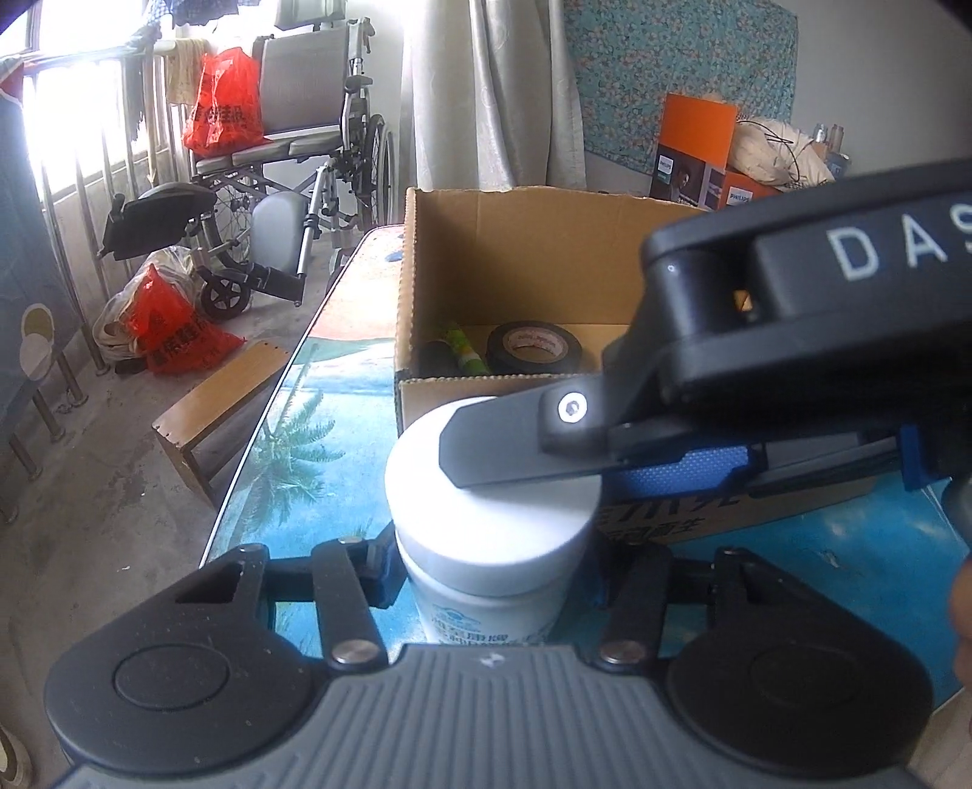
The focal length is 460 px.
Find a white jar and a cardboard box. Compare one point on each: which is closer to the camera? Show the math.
White jar: at (492, 535), depth: about 9.4 cm
Cardboard box: at (523, 255), depth: about 32.8 cm
Compare the depths: 9.4 < 32.8
Closer to the camera: white jar
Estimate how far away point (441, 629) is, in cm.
12.1
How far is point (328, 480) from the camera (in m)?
0.245
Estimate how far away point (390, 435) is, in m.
0.275
